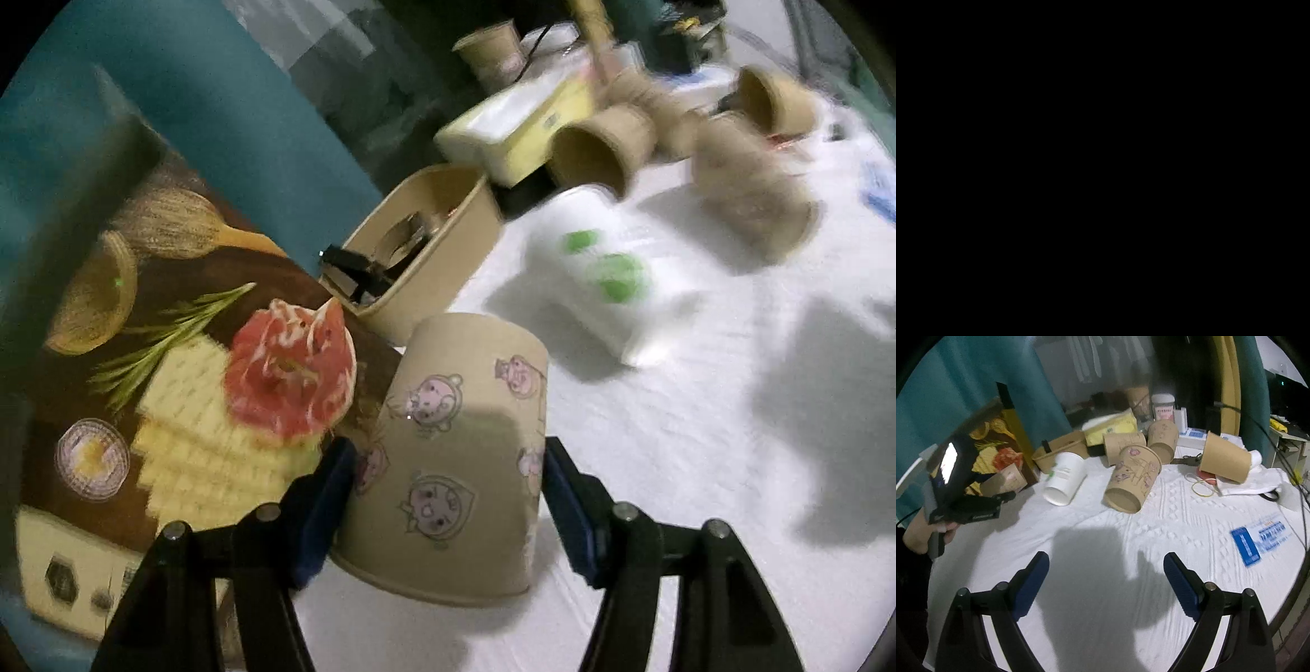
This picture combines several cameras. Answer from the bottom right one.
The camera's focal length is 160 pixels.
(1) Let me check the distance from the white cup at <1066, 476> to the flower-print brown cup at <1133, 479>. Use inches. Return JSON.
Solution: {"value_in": 5}
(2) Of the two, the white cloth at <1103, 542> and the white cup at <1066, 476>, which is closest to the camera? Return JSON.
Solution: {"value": "white cloth"}
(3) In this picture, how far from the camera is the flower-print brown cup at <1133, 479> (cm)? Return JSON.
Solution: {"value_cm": 20}
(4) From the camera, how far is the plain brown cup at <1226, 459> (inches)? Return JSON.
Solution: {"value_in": 7}
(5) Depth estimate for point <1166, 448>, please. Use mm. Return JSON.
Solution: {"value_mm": 272}
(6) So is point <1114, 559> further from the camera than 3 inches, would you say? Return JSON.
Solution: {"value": true}
